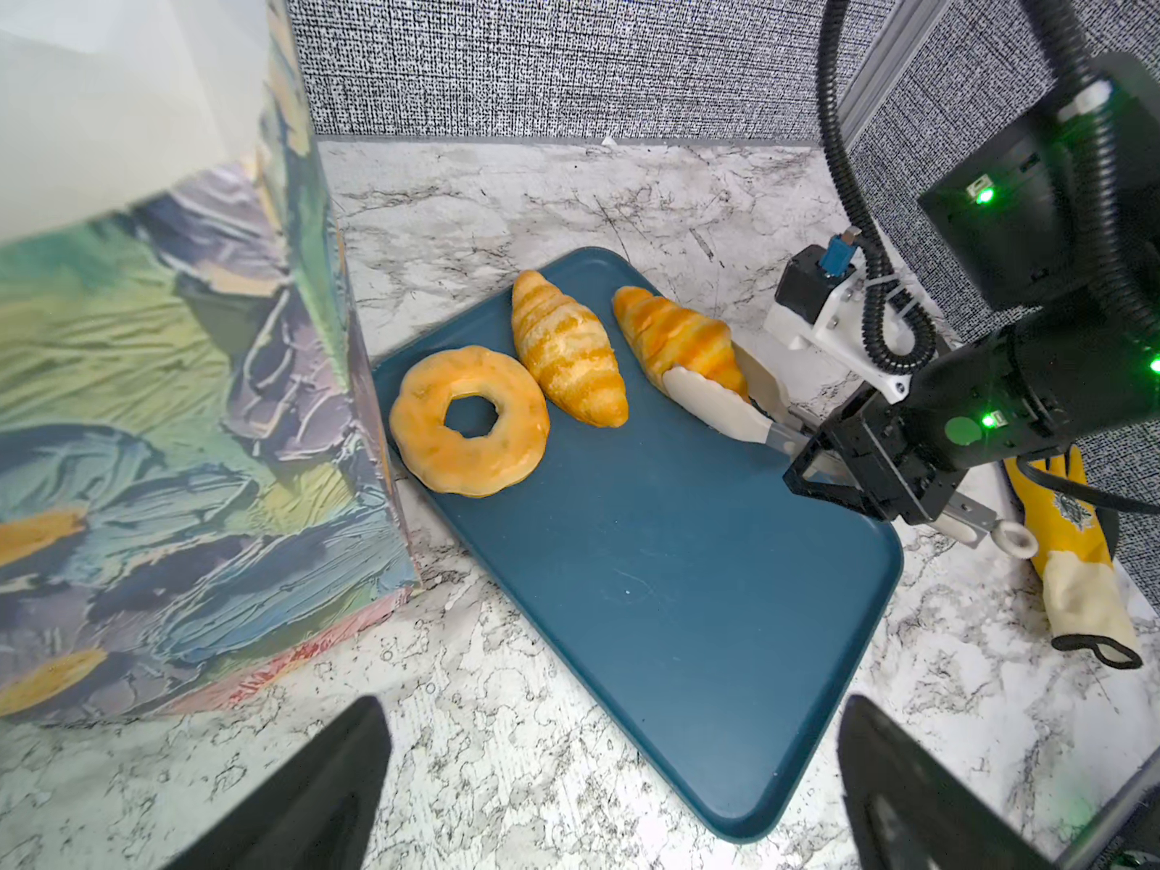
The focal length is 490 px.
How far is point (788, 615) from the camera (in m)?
0.356
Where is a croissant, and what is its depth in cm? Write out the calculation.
Location: (561, 336)
Edge pixels: (516, 281), (622, 424)
Span in pixels = √((622 - 516)² + (424 - 281)²) = 178 px
True span ≈ 13.6 cm
Depth = focal length · true span / span in pixels = 490 · 13.6 / 178 = 37.4 cm
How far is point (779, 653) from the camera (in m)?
0.341
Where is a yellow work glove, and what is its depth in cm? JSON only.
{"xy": [1088, 618], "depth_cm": 38.7}
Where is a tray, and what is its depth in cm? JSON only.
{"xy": [701, 587], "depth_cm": 34.5}
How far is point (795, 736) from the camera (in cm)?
32.1
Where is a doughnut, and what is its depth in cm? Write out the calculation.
Location: (469, 466)
Edge pixels: (442, 351), (498, 491)
Span in pixels = √((498 - 442)² + (491 - 351)²) = 151 px
True span ≈ 10.2 cm
Depth = focal length · true span / span in pixels = 490 · 10.2 / 151 = 33.1 cm
